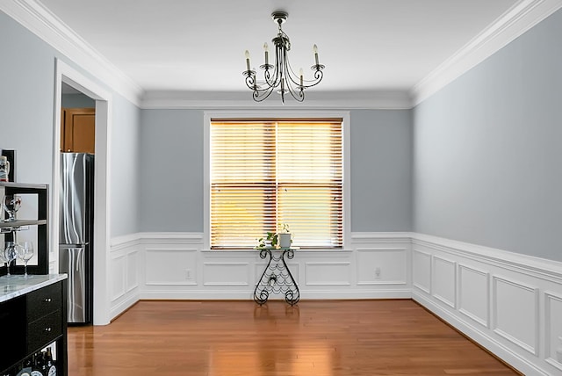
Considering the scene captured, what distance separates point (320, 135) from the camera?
6.45 metres

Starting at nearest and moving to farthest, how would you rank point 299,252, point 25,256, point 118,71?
point 25,256 < point 118,71 < point 299,252

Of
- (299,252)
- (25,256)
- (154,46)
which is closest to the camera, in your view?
(25,256)

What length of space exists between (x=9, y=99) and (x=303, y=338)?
3.11 m

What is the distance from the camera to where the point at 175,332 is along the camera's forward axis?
478 cm

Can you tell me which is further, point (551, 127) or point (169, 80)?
point (169, 80)

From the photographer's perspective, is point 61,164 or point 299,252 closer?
point 61,164

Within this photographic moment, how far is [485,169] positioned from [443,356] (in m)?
1.60

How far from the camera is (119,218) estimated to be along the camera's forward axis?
5.50 meters

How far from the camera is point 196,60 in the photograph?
485 cm

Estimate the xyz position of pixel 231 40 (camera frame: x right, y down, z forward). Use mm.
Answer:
(-433, -1285, 4270)

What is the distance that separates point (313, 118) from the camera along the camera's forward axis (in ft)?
20.9

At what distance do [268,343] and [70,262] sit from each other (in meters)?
2.18

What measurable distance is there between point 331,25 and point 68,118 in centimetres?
310

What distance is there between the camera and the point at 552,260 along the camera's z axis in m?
3.20

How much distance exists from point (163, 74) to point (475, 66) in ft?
10.5

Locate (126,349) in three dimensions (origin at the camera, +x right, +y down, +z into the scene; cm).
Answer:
(-134, 140, 424)

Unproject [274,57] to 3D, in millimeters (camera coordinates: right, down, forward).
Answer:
(-64, -1274, 4773)

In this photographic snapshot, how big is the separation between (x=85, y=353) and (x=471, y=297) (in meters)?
3.43

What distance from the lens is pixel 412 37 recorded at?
420cm

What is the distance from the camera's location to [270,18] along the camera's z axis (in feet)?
12.3

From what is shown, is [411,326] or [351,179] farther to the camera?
[351,179]

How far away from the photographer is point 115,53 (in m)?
4.62
